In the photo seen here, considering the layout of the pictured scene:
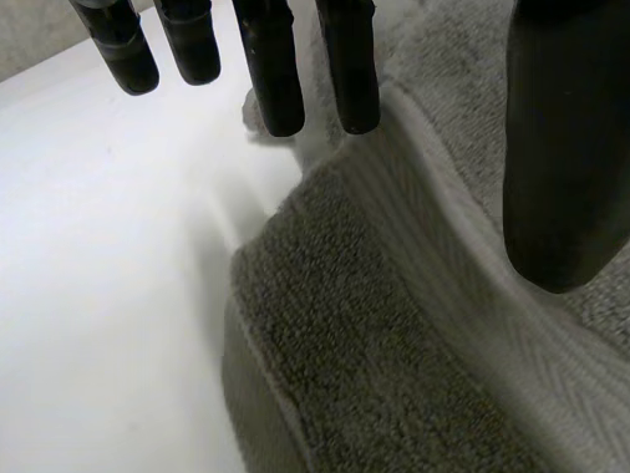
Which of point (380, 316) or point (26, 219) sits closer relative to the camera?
point (380, 316)

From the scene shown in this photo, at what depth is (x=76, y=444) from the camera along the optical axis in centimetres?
18.1

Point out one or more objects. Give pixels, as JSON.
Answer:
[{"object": "woven band", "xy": [492, 329]}]

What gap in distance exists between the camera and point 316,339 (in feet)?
0.517

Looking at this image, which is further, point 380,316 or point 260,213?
point 260,213

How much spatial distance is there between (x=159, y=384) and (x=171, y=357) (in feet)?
0.035

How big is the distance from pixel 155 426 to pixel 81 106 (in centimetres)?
34.8

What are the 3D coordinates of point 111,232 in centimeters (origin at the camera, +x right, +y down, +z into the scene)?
(-10.8, -0.3, 26.7)

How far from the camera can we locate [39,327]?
0.233 meters

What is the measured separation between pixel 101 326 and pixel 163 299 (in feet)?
0.097

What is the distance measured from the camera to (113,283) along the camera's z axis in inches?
9.33

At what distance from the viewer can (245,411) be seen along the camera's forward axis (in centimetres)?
16.5

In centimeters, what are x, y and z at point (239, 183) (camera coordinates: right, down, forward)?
(-3.9, -2.8, 25.7)

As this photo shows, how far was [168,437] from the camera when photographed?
17.1 centimetres

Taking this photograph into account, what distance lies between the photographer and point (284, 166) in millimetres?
253

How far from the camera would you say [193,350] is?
0.192 m

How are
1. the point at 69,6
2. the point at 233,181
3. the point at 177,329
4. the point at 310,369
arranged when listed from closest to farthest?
1. the point at 310,369
2. the point at 177,329
3. the point at 233,181
4. the point at 69,6

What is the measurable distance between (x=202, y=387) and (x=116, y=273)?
9.1 cm
